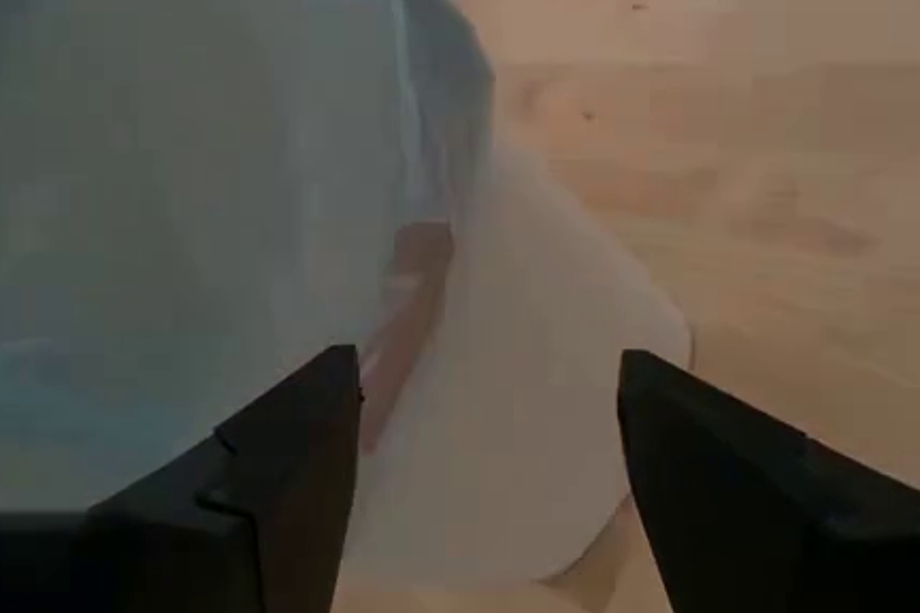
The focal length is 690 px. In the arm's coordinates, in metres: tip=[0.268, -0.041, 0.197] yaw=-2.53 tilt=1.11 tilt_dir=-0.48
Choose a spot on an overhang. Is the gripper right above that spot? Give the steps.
Overhang: pixel (52, 156)
Where the gripper would land: (852, 544)
Gap right in the image ≈ -0.053 m
Gap up in the image ≈ 0.042 m
Image right, in the arm's axes = (cos(yaw), sin(yaw)) = (cos(-2.53), sin(-2.53)) = (-0.819, -0.574)
Image up, in the arm's axes = (-sin(yaw), cos(yaw)) = (0.574, -0.819)
Move = gap right × image right + gap up × image up = -0.053 × (-0.819, -0.574) + 0.042 × (0.574, -0.819) = (0.068, -0.004) m
New position = tip + move = (0.268, -0.041) + (0.068, -0.004) = (0.336, -0.045) m
Length of the move = √(0.068² + (-0.004)²) = 0.068 m
Lined up (within 0.02 m)? 0.068 ≥ 0.02, so no
